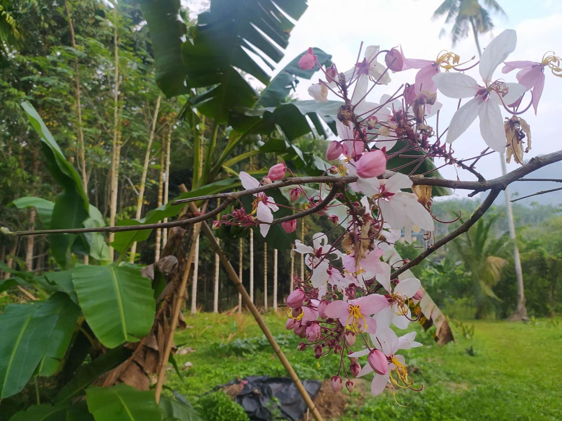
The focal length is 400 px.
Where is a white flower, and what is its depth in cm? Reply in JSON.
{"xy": [482, 94], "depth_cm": 25.1}
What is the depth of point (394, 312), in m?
0.269
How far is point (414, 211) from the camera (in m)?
0.245
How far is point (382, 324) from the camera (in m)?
0.270
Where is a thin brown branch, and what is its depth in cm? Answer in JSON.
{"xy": [453, 233], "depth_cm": 26.8}
